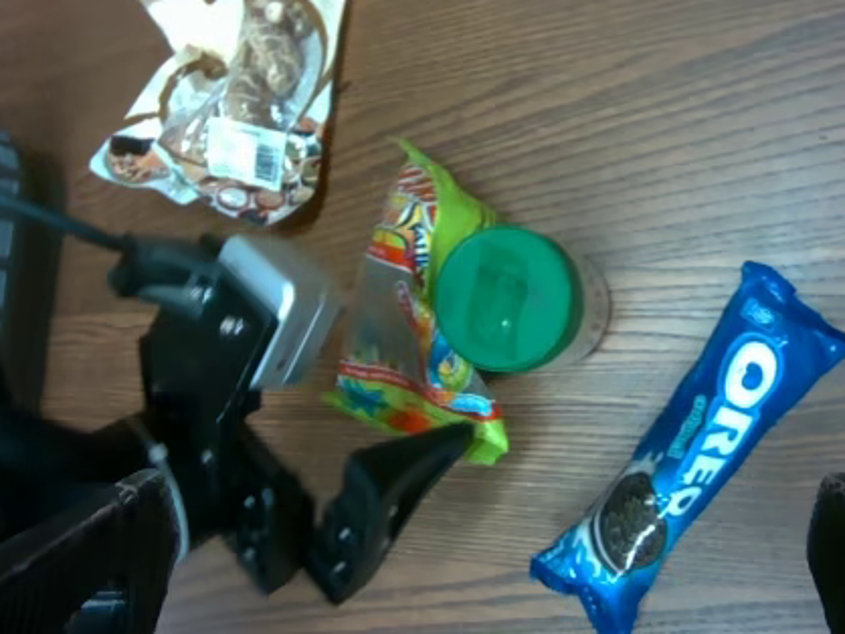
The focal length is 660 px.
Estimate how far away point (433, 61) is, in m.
0.42
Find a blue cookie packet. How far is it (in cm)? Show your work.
Location: (775, 348)
Endpoints: (570, 593), (803, 304)
Apparent size = √((803 − 570)² + (593 − 304)²) = 371 px
Physical size ≈ 17.8 cm
Depth = focal length × physical size ÷ apparent size = 660 × 17.8 ÷ 371 = 31.7 cm
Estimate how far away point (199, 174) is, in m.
0.43
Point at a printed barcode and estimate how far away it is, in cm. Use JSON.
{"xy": [267, 158], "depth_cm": 42.2}
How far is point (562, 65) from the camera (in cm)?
38.4
